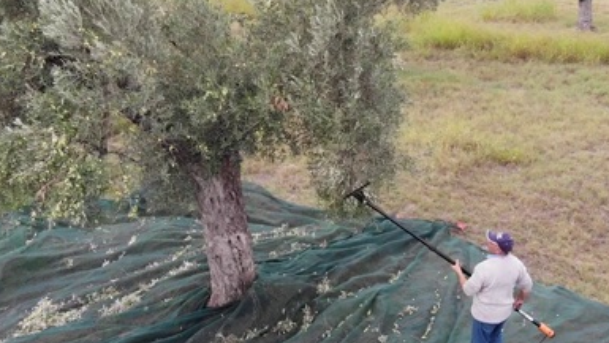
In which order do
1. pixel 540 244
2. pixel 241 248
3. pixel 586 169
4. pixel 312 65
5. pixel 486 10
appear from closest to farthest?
pixel 312 65 → pixel 241 248 → pixel 540 244 → pixel 586 169 → pixel 486 10

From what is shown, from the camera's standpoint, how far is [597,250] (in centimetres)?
959

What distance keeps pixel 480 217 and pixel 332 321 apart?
3.86 metres

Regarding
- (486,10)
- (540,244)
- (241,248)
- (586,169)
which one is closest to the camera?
(241,248)

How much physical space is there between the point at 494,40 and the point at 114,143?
1437 cm

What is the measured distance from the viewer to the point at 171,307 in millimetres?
8244

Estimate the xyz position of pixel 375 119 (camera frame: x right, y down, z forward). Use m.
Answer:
(0.70, -0.51, 6.85)

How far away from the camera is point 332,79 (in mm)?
6798

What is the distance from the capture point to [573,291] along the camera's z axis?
27.8 feet

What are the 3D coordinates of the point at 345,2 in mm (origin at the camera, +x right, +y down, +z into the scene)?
(409, -1676, 6947)

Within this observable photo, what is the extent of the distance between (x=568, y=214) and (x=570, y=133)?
365cm

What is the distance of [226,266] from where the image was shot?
8008 millimetres

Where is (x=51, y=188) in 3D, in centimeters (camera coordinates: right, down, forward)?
(-226, 16, 630)

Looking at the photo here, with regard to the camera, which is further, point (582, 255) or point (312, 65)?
point (582, 255)

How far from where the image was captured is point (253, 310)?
25.7 ft

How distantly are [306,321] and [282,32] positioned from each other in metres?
3.19

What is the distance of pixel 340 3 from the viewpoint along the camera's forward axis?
6.92m

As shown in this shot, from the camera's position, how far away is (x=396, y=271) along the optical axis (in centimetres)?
881

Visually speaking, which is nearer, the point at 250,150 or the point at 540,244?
the point at 250,150

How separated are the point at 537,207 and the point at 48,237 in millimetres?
7332

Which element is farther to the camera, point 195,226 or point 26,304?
point 195,226

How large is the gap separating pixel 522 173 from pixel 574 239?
94.1 inches

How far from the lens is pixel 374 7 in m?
7.29
